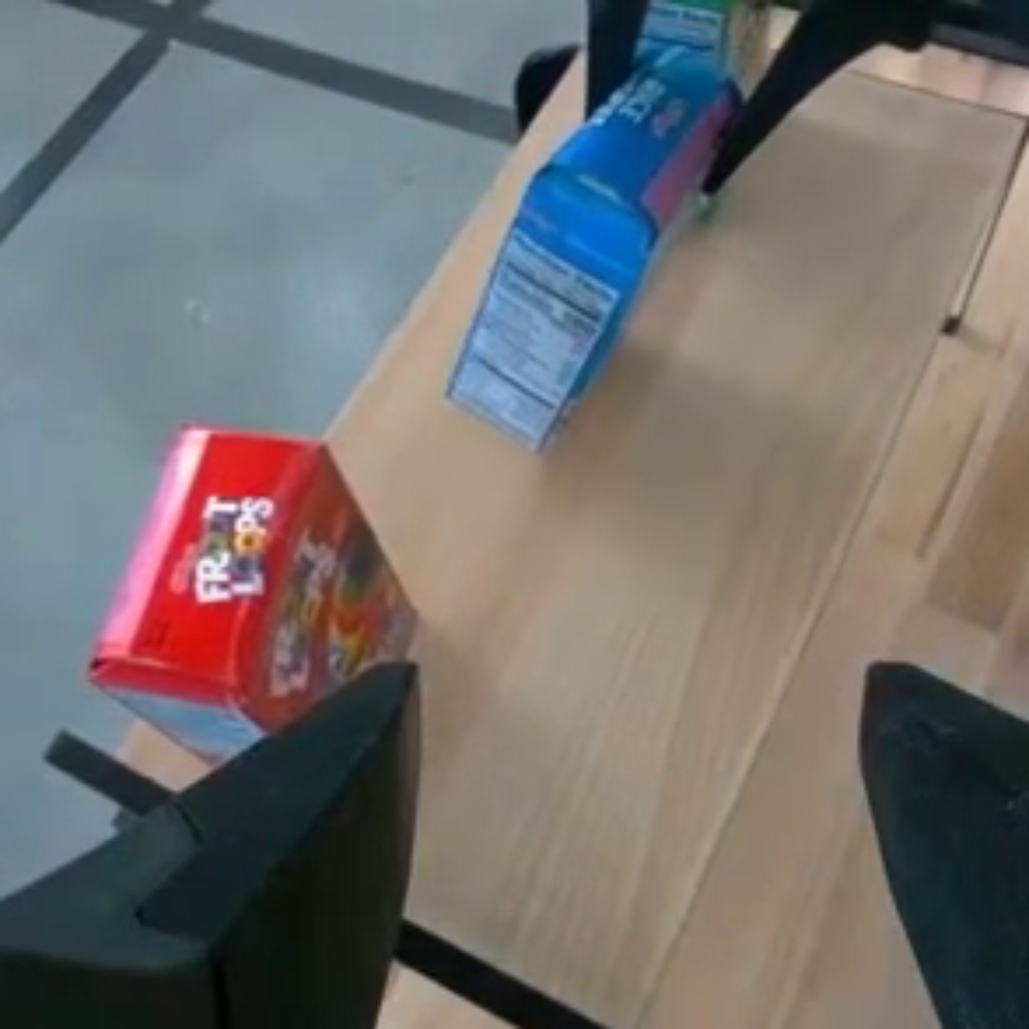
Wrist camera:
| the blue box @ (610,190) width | 4 centimetres. |
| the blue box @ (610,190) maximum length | 13 centimetres. |
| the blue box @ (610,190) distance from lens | 30 centimetres. |
